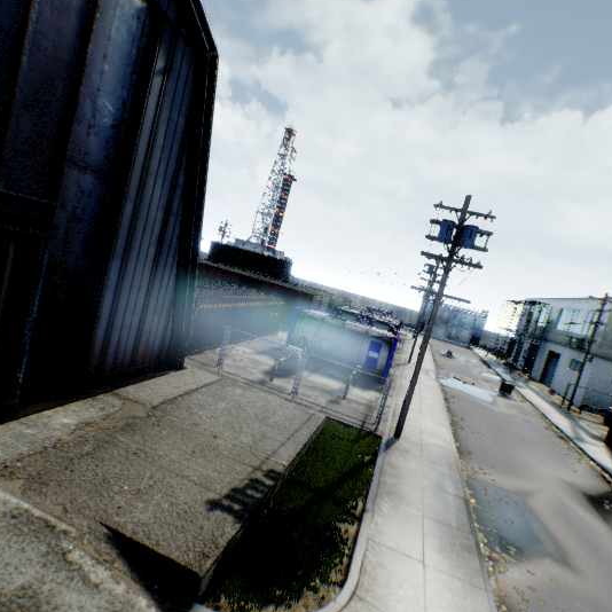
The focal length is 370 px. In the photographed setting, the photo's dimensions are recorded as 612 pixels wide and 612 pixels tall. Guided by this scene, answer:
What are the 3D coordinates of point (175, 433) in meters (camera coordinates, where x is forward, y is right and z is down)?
(9.98, -3.44, 3.41)

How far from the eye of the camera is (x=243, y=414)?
12189 mm

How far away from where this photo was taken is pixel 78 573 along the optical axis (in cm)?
568

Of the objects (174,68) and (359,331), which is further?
(359,331)

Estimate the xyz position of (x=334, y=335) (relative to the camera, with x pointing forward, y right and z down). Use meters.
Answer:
(23.37, 1.85, 1.88)

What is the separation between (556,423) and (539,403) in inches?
213

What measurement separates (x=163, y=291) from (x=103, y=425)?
4.94m

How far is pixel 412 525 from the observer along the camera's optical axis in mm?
9321

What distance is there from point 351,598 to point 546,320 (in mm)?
43903

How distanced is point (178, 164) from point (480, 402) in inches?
937

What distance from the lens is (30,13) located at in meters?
7.02

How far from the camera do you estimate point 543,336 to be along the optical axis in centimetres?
4263

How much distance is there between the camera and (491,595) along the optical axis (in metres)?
7.61

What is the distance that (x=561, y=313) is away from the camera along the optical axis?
40.0 m

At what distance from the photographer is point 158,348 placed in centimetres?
1366

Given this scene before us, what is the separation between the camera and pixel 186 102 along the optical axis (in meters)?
11.5

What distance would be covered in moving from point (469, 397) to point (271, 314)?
51.0ft

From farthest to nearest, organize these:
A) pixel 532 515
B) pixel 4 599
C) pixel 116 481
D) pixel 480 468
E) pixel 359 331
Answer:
pixel 359 331 → pixel 480 468 → pixel 532 515 → pixel 116 481 → pixel 4 599

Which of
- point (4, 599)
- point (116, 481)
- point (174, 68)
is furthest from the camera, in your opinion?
point (174, 68)

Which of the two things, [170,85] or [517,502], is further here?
[517,502]

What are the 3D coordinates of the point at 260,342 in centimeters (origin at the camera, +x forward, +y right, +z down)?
(2530, -303, 249)

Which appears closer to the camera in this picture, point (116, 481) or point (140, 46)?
point (116, 481)

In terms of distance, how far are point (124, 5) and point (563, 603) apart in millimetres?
17176
